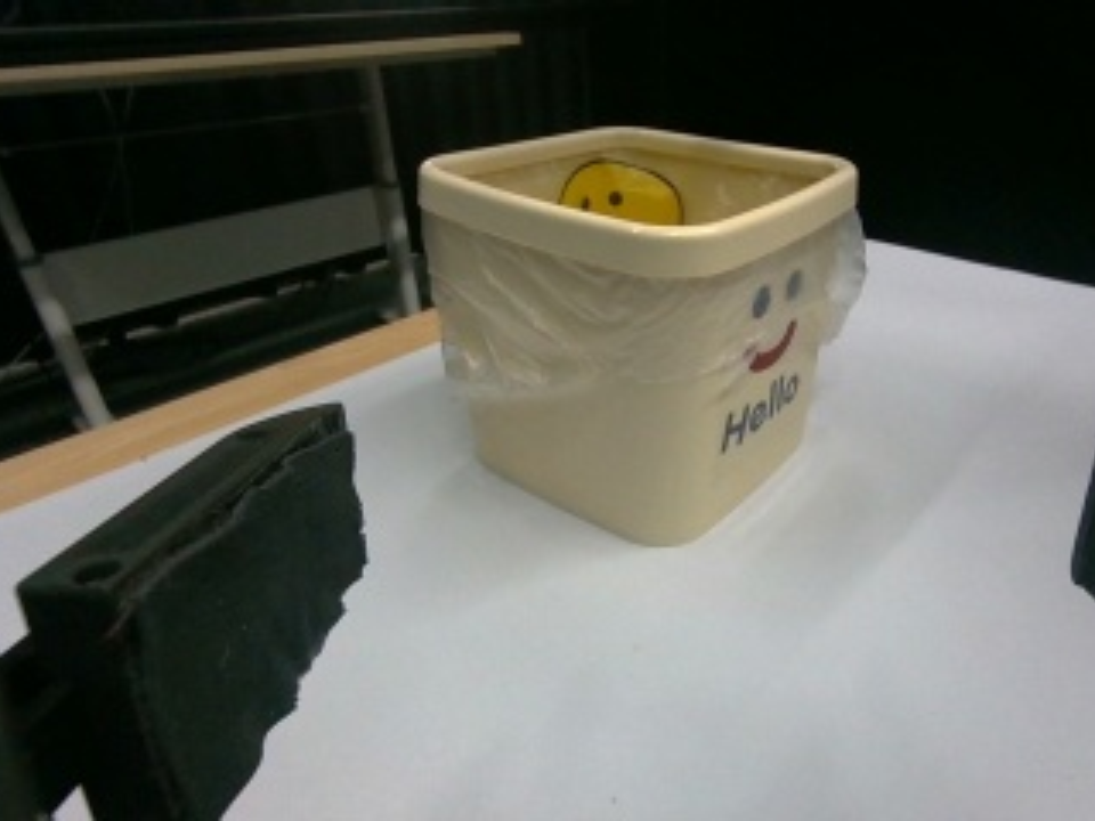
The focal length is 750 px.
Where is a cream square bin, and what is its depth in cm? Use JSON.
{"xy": [634, 333], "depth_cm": 28.4}
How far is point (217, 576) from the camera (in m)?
0.067
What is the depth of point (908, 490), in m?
0.374
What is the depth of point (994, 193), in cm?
96.5
